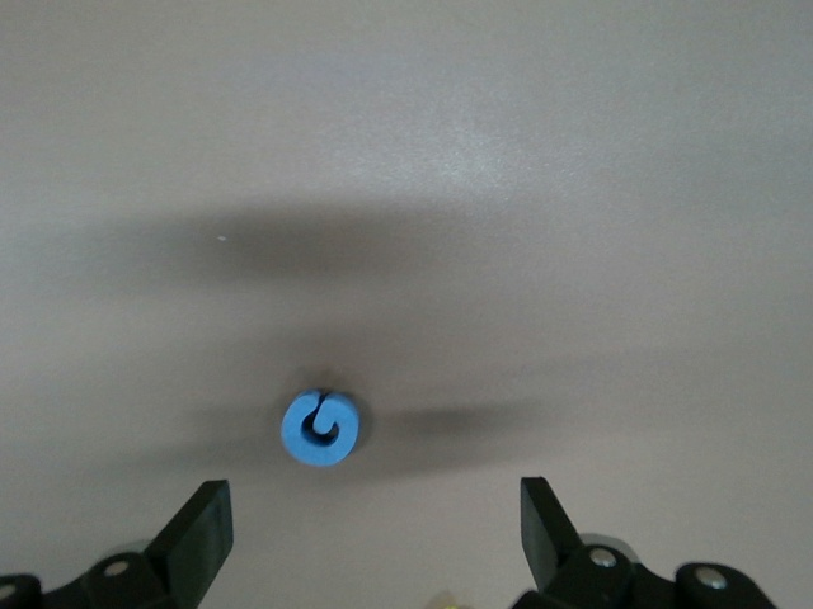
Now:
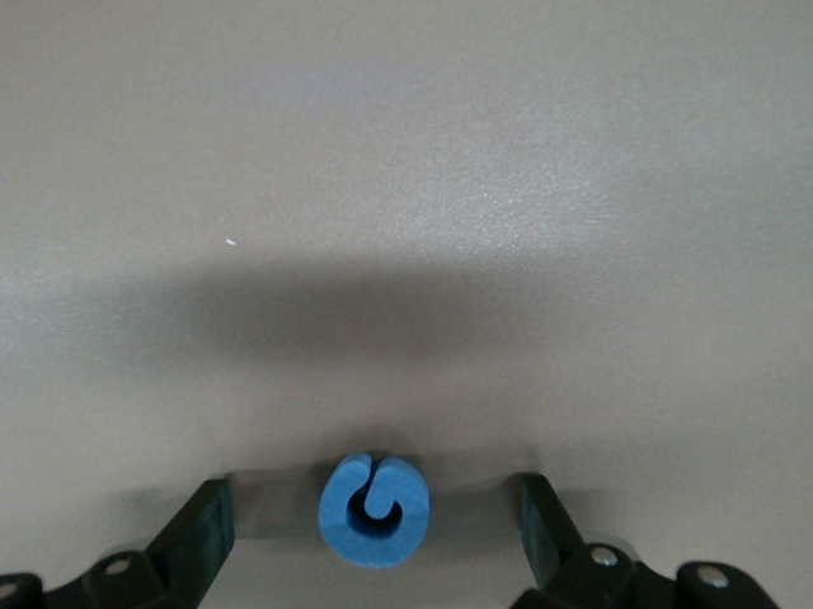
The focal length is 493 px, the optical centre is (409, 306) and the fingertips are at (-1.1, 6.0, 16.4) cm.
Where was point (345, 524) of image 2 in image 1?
[299, 436]
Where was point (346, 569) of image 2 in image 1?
[299, 467]
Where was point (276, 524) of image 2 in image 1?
[249, 435]
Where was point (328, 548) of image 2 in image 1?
[286, 452]
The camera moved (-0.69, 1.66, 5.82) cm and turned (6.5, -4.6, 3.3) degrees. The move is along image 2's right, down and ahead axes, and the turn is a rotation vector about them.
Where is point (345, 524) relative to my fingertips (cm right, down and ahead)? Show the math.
In image 1: (299, 436)
Lens distortion: small
Without the rotation = (299, 436) rotated by (-6.5, 4.6, -3.3) degrees = (346, 501)
Shift in y = 501 − 524 = -23 px
Pixels from centre = 501 − 306 = 195 px
Depth = (focal length × move down − pixels from centre × move ahead) / shift = (493 × 1.66 − 195 × 5.82) / (-23) = (818.38 − 1134.9) / (-23) = -316.52 / (-23) = 13.8 cm
Right of the camera = (x − centre x) × depth / focal length = (345 − 409) × 13.8 / 493 = -1.8 cm
Down from the camera = (y − centre y) × depth / focal length = (524 − 306) × 13.8 / 493 = 6.1 cm
Offset = (right, down, depth) − fingertips = (-1.8, 6.1, 13.8) − (-1.1, 6.0, 16.4) = (-0.7, 0.1, -2.6) cm
Between the fingers? maybe
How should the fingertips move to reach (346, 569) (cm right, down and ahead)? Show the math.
In image 1: (299, 467)
Lens distortion: small
Without the rotation = (299, 467) rotated by (-6.5, 4.6, -3.3) degrees = (347, 534)
Shift in y = 534 − 569 = -35 px
Pixels from centre = 534 − 306 = 228 px
Depth = (focal length × move down − pixels from centre × move ahead) / shift = (493 × 1.66 − 228 × 5.82) / (-35) = (818.38 − 1326.96) / (-35) = -508.58 / (-35) = 14.5 cm
Right of the camera = (x − centre x) × depth / focal length = (346 − 409) × 14.5 / 493 = -1.9 cm
Down from the camera = (y − centre y) × depth / focal length = (569 − 306) × 14.5 / 493 = 7.7 cm
Offset = (right, down, depth) − fingertips = (-1.9, 7.7, 14.5) − (-1.1, 6.0, 16.4) = (-0.8, 1.7, -1.9) cm
Between the fingers? maybe
